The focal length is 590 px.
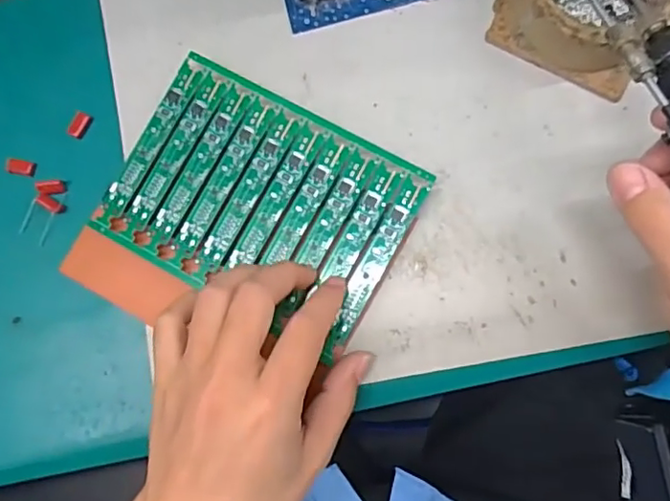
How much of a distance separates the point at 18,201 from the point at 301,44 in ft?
0.655

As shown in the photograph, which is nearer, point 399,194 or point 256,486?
point 256,486

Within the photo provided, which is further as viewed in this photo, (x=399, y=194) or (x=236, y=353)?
(x=399, y=194)

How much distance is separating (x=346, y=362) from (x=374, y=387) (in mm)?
27

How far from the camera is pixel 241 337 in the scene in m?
0.276

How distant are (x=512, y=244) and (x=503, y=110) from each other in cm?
8.0

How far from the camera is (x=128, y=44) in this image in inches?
14.55

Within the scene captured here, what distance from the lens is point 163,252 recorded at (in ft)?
1.118

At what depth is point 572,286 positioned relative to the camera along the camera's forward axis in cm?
32.8

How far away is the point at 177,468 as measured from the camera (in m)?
0.273

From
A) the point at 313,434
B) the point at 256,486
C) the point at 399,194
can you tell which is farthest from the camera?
the point at 399,194

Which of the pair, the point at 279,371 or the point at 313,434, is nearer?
the point at 279,371

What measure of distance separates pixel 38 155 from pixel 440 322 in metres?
0.267

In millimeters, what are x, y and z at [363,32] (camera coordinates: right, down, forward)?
(17, -134, 362)

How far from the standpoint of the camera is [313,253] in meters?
0.331

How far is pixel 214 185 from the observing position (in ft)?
1.123

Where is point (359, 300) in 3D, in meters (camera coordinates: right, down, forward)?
(0.014, 0.028, 0.326)

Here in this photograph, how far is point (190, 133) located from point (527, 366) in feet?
0.778

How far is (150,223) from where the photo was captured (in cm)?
34.2

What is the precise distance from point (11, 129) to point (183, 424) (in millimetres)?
226

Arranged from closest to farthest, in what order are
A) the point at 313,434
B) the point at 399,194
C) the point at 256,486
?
the point at 256,486, the point at 313,434, the point at 399,194

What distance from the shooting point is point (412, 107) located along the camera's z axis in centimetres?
35.2

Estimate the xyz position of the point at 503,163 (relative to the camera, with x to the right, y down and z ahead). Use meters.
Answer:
(0.098, -0.051, 0.341)
